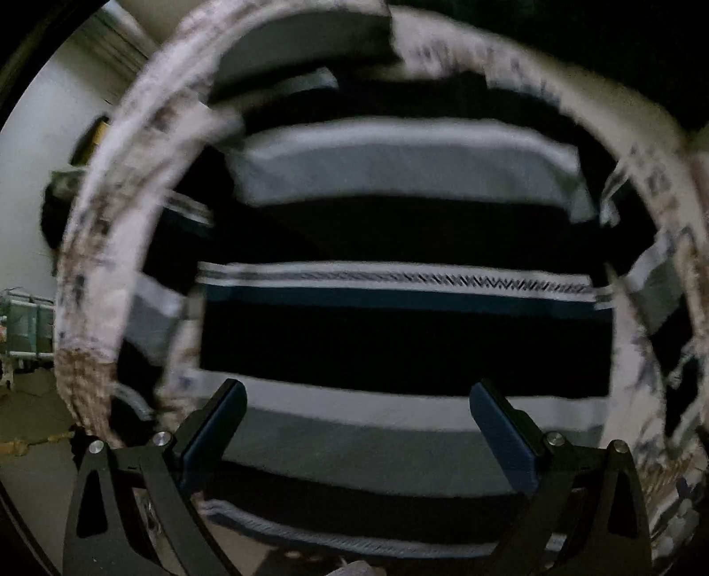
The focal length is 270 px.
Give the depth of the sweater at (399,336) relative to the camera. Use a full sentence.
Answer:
In camera coordinates, the sweater at (399,336) has a depth of 244 mm.
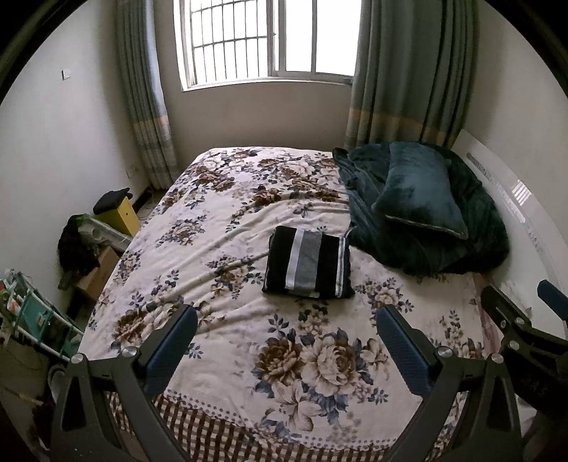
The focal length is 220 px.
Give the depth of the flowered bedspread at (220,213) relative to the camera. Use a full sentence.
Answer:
In camera coordinates, the flowered bedspread at (220,213) has a depth of 1007 mm.
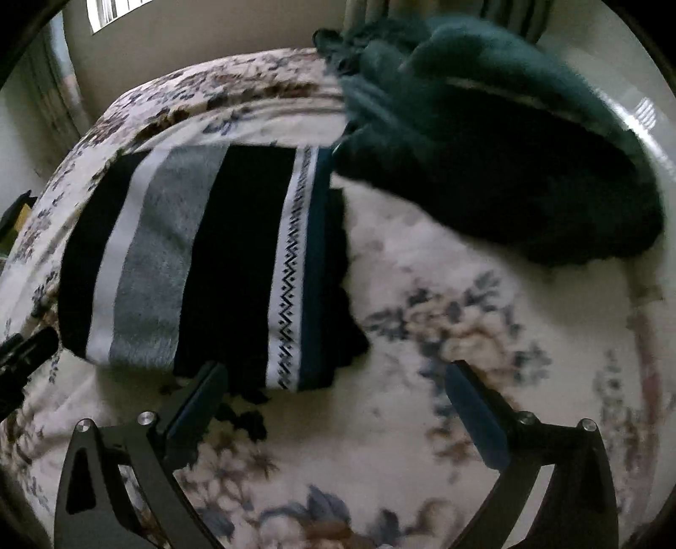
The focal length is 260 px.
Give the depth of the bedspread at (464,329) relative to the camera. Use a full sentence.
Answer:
In camera coordinates, the bedspread at (464,329) has a depth of 271 mm.
